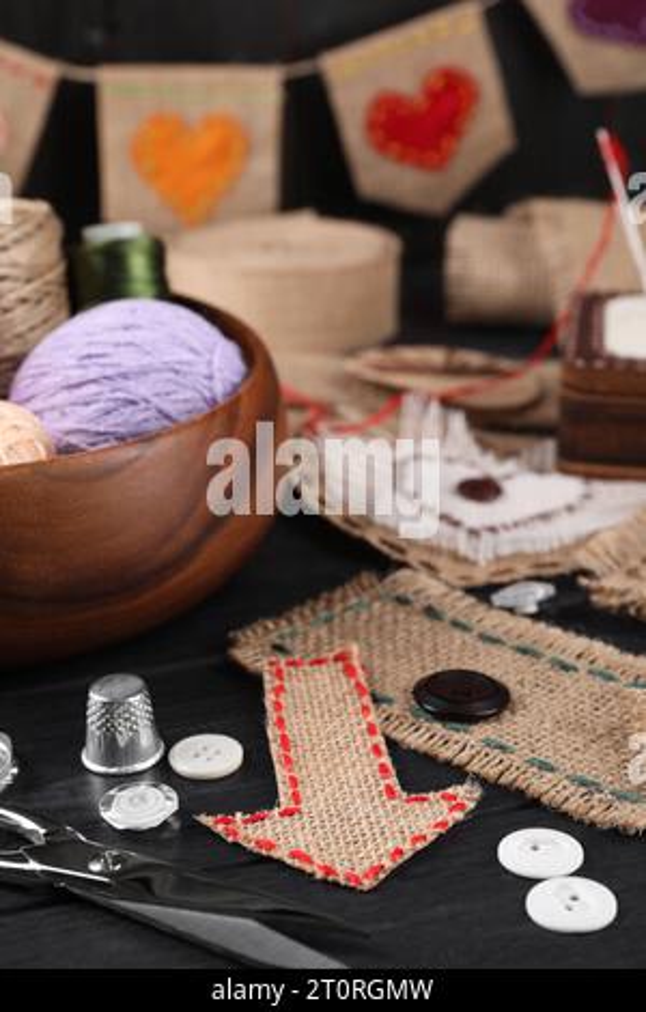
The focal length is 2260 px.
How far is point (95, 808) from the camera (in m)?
0.606
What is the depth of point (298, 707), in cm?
64.3
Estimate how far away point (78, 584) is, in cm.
64.0
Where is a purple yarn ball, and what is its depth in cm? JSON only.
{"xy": [125, 373], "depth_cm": 68.9}
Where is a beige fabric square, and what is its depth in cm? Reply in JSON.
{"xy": [188, 143], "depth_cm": 102.2}
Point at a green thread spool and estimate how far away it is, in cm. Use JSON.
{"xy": [119, 265], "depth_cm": 74.8}
